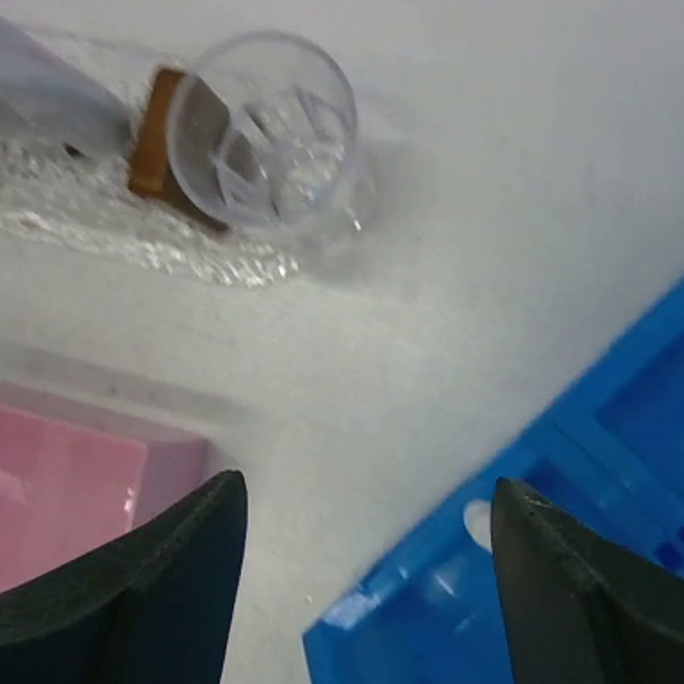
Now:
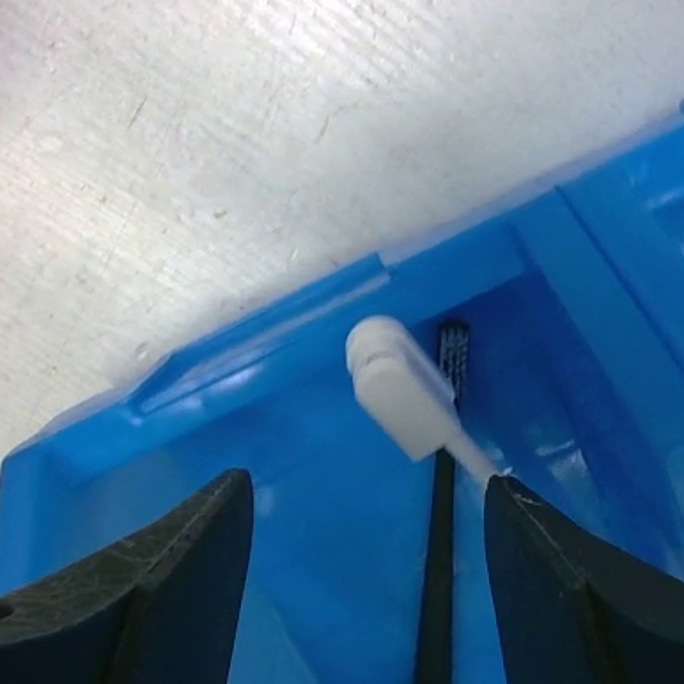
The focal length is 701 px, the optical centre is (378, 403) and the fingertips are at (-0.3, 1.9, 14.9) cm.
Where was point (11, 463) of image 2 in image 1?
[308, 637]
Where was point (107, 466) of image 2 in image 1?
[353, 627]
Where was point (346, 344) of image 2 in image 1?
[461, 521]
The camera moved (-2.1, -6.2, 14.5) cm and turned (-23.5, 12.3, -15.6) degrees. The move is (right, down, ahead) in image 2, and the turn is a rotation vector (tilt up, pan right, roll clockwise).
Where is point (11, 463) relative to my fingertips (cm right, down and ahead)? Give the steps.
In image 1: (308, 637)
Lens distortion: small
With the camera's turn undone = (308, 637) rotated by (23.5, -12.3, 15.6) degrees = (134, 299)
Parallax in y = 299 − 463 = -164 px
Pixels from centre = 299 − 403 = -104 px
Depth = (focal length × move down − pixels from centre × move ahead) / parallax = (701 × (-6.2) − (-104) × 14.5) / (-164) = (-4346.2 − (-1508)) / (-164) = -2838.2 / (-164) = 17.3 cm
Right of the camera = (x − centre x) × depth / focal length = (11 − 378) × 17.3 / 701 = -9.1 cm
Down from the camera = (y − centre y) × depth / focal length = (463 − 403) × 17.3 / 701 = 1.5 cm
From the fingertips = (right, down, depth) − fingertips = (-9.1, 1.5, 17.3) − (-0.3, 1.9, 14.9) = (-8.8, -0.4, 2.4) cm
If I closed now, would that point be between the fingertips? no
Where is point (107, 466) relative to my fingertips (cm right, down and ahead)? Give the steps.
In image 1: (353, 627)
Lens distortion: small
With the camera's turn undone = (353, 627) rotated by (23.5, -12.3, 15.6) degrees = (182, 301)
Parallax in y = 301 − 466 = -165 px
Pixels from centre = 301 − 403 = -102 px
Depth = (focal length × move down − pixels from centre × move ahead) / parallax = (701 × (-6.2) − (-102) × 14.5) / (-165) = (-4346.2 − (-1479)) / (-165) = -2867.2 / (-165) = 17.4 cm
Right of the camera = (x − centre x) × depth / focal length = (107 − 378) × 17.4 / 701 = -6.7 cm
Down from the camera = (y − centre y) × depth / focal length = (466 − 403) × 17.4 / 701 = 1.6 cm
From the fingertips = (right, down, depth) − fingertips = (-6.7, 1.6, 17.4) − (-0.3, 1.9, 14.9) = (-6.4, -0.3, 2.5) cm
If I closed now, would that point be between the fingertips? no
